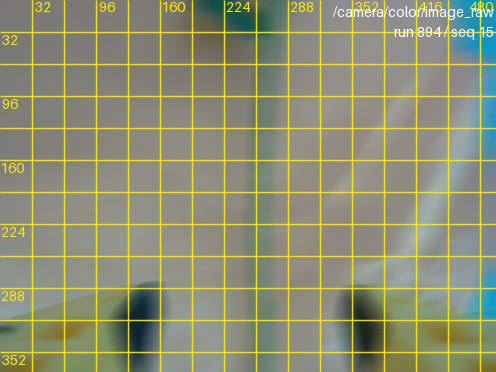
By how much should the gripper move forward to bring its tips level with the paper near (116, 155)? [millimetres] 59 millimeters
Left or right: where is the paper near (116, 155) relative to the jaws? left
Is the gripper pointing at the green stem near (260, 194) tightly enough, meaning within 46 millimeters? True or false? true
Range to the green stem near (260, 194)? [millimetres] 184 millimeters
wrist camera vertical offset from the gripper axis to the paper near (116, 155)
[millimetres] 16 millimeters up
